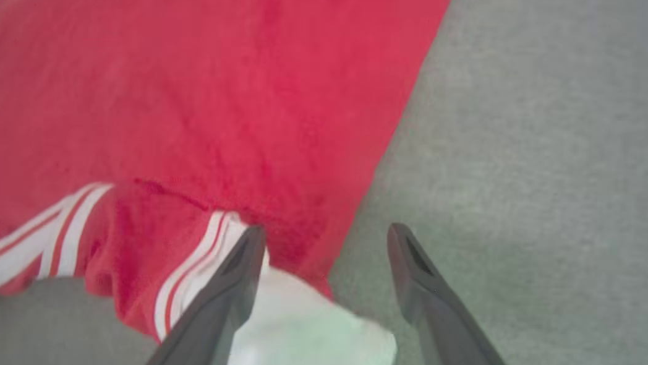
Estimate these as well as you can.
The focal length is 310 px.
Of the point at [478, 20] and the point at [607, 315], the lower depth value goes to the point at [607, 315].
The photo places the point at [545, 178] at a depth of six inches.
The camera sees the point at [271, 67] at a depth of seven inches.
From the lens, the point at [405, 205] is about six inches away.
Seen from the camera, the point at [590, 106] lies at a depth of six inches.
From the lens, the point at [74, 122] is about eight inches away.
